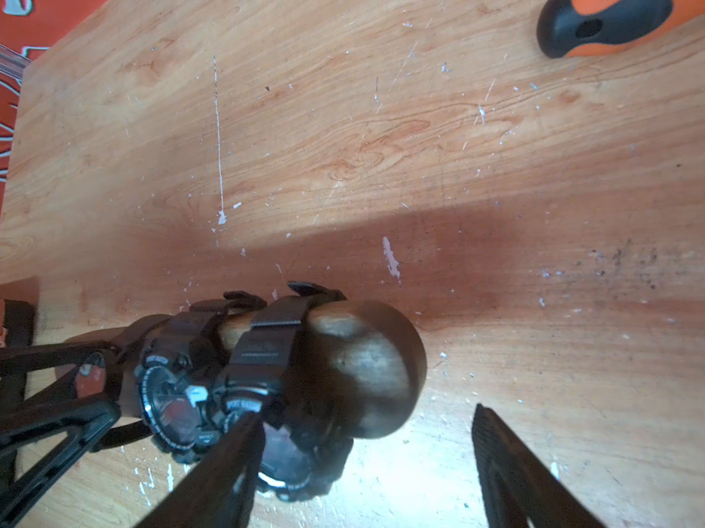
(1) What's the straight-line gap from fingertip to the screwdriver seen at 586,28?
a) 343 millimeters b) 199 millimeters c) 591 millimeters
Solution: b
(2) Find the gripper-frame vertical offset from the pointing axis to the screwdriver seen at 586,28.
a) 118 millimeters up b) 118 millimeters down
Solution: a
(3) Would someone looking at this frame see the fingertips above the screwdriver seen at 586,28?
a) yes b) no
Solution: b
